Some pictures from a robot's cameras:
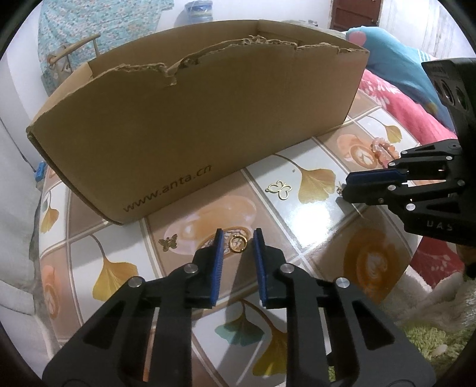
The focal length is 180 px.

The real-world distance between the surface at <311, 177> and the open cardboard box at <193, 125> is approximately 11.4 cm.
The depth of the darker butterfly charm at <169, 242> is 12.7 cm.
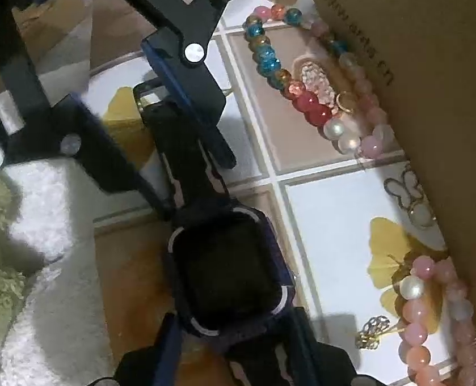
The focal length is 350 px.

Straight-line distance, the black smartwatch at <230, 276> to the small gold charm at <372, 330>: 5.7 cm.
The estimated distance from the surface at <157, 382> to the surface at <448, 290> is 11.5 cm.
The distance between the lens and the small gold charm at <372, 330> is 11.5 cm.
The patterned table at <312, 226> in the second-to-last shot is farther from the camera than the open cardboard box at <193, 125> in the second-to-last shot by 3.5 cm.
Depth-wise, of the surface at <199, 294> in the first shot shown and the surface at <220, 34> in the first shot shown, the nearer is the surface at <199, 294> in the first shot shown.
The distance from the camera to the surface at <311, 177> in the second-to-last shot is 16.1 cm.
